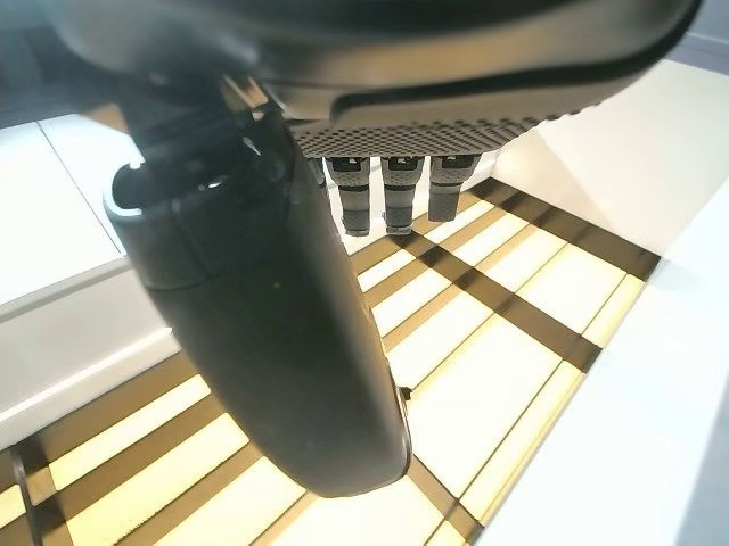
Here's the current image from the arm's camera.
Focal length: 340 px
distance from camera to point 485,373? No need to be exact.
90 cm.
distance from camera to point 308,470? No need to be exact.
8 cm.
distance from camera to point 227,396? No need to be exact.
6 cm.
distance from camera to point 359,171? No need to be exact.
13 cm.
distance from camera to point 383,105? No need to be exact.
5 cm.
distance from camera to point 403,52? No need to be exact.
4 cm.
